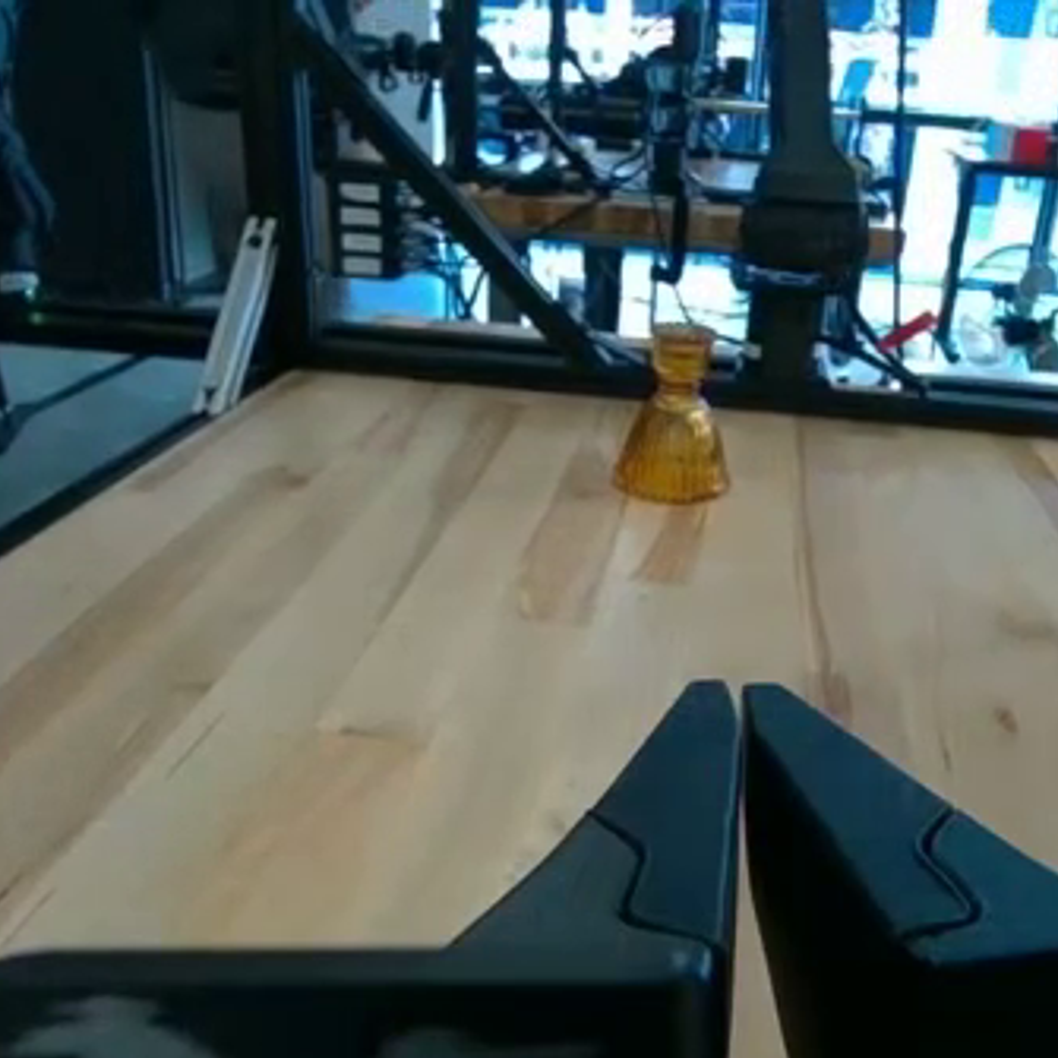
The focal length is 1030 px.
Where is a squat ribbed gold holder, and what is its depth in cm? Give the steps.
Position in the image: (671, 462)
Endpoints: (671, 326), (671, 503)
Size in pixels = 503 - 326 = 177 px
Physical size: about 9.9 cm
Depth = focal length * physical size / size in pixels = 1030 * 9.9 / 177 = 57.6 cm
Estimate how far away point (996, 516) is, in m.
0.594
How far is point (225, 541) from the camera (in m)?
0.502
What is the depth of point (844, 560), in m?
0.528
